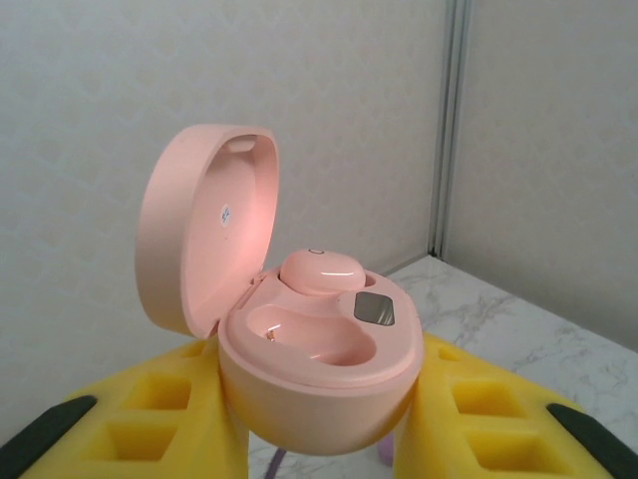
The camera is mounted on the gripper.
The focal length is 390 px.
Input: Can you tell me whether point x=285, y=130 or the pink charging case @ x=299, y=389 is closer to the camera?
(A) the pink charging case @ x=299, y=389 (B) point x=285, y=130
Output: A
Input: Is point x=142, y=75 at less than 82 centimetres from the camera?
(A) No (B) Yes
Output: B
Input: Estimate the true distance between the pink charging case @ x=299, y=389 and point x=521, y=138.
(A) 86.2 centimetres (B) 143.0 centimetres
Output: A
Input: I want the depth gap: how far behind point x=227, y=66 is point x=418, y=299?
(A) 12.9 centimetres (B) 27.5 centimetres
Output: B
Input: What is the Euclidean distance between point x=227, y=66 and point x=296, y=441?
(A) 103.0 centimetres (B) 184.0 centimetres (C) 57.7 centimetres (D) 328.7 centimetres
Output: C
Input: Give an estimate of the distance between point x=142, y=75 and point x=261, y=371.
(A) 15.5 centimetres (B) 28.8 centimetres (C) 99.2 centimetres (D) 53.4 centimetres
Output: D
